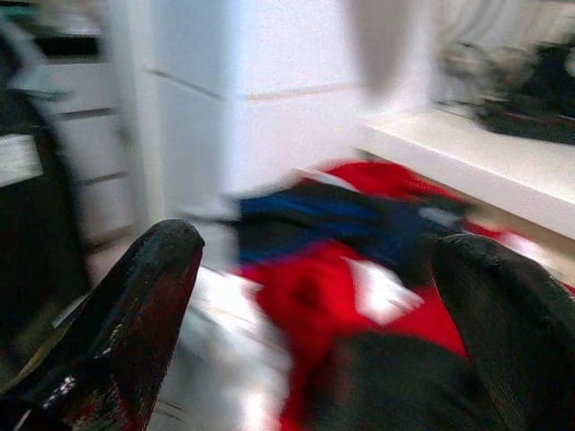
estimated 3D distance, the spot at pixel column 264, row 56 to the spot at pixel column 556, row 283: 27 cm
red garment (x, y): column 333, row 286
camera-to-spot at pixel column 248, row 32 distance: 28 cm
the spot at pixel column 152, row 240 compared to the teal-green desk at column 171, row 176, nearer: Teal-green desk not found
